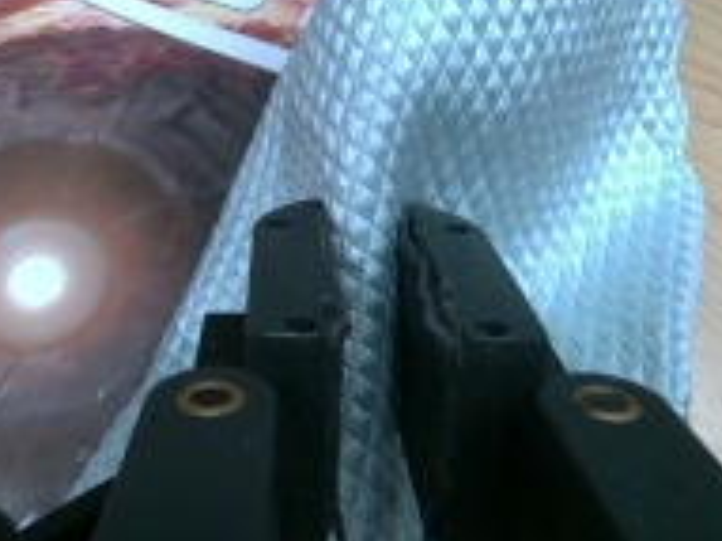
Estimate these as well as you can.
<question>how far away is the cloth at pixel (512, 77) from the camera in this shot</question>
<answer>102 mm</answer>
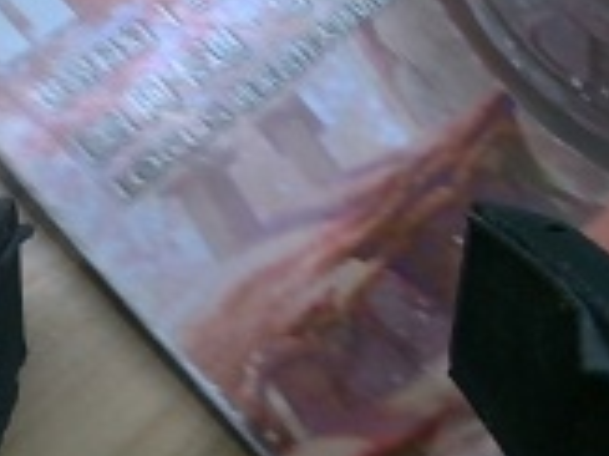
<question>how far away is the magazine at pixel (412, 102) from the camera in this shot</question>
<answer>129 mm</answer>
